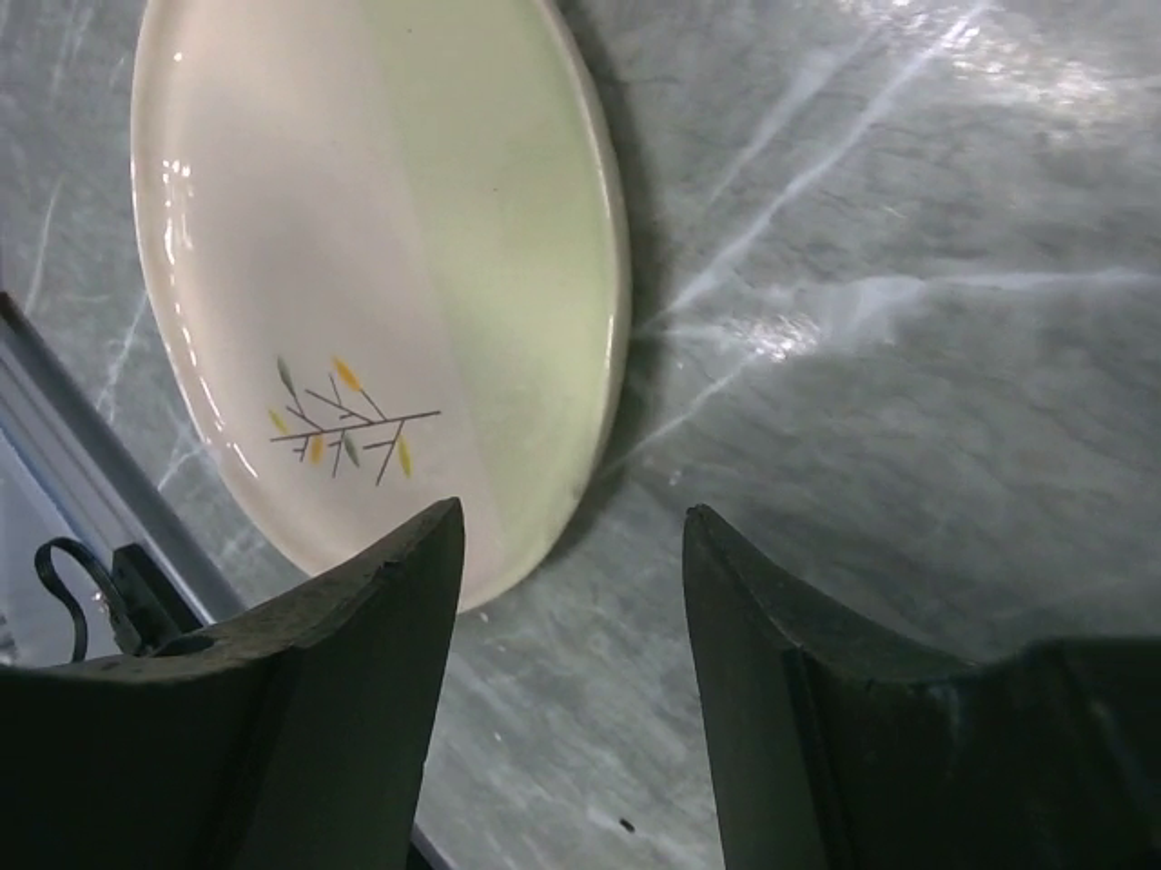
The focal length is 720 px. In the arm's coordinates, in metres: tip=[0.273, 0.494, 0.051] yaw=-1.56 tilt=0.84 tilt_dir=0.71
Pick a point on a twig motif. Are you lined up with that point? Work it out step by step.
Twig motif: at (320, 435)
Going straight down, the gripper lands at: (650, 479)
Offset right in the image ≈ -0.122 m
Offset up in the image ≈ -0.006 m (measured parallel to the ground, though from here the point appears above the landing spot)
Image right, in the arm's axes = (cos(yaw), sin(yaw)) = (cos(-1.56), sin(-1.56)) = (0.011, -1.000)
Image up, in the arm's axes = (-sin(yaw), cos(yaw)) = (1.000, 0.011)
Move = offset right * image right + offset up * image up = -0.122 * (0.011, -1.000) + (-0.006) * (1.000, 0.011) = (-0.007, 0.122) m
New position = tip + move = (0.273, 0.494) + (-0.007, 0.122) = (0.266, 0.616) m
Length of the move = sqrt((-0.007)^2 + 0.122^2) = 0.122 m
Lined up (within 0.02 m)? 0.122 >= 0.02, so no
